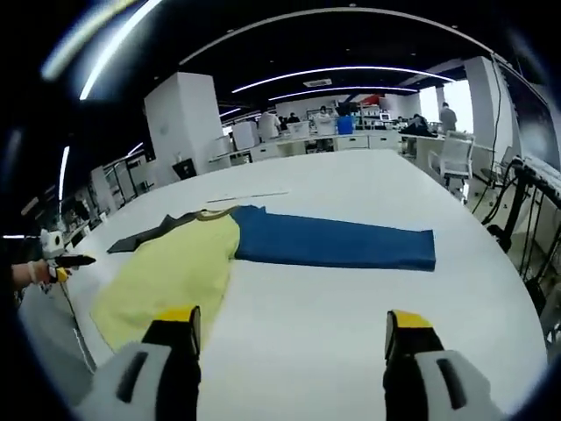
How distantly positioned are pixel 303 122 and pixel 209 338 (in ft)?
8.064

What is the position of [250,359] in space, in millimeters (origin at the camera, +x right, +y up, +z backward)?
(-39, -133, -142)

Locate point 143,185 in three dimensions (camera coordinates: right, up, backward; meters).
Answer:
(-4.216, 1.074, -3.990)

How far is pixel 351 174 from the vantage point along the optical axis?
0.523 m

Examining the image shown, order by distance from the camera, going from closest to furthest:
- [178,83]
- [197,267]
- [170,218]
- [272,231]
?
[197,267], [272,231], [170,218], [178,83]

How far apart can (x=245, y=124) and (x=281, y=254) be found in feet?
8.532

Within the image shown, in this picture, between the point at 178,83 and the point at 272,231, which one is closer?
the point at 272,231

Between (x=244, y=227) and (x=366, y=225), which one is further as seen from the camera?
(x=244, y=227)

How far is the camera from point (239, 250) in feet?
0.957

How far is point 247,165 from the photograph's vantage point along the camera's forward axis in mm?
980

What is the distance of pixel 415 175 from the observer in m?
0.440

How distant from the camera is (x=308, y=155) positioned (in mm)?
876

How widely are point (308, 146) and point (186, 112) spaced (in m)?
3.266

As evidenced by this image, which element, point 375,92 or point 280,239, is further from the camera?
point 375,92

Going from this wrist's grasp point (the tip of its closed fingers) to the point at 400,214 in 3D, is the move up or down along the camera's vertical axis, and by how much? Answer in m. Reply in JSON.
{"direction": "up", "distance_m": 0.071}

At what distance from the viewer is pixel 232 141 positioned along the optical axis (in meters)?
2.512

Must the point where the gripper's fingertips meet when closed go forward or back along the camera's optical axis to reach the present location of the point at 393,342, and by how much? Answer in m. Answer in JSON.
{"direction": "back", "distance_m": 0.060}

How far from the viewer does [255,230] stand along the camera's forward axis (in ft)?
1.112

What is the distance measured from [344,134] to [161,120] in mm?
3125

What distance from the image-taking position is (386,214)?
30.2 cm

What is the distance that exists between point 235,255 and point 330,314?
181 mm

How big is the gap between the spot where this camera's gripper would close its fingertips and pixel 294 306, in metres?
0.075

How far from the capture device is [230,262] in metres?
0.280

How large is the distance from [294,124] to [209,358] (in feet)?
8.134

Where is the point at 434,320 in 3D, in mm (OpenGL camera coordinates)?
(148, -100, -126)

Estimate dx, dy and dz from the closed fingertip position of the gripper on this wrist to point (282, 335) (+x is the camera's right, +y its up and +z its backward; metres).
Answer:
(-0.019, -0.059, -0.035)

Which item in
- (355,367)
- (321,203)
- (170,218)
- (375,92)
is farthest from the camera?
(375,92)
